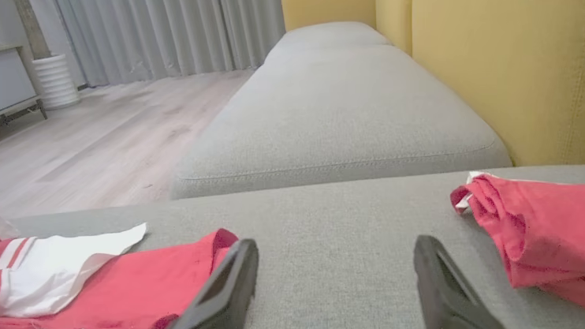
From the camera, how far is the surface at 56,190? Around 159.7 centimeters
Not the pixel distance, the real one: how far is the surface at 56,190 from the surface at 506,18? Around 163.1 centimeters
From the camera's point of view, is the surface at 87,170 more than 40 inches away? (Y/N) Y
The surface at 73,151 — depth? Around 207.3 centimeters
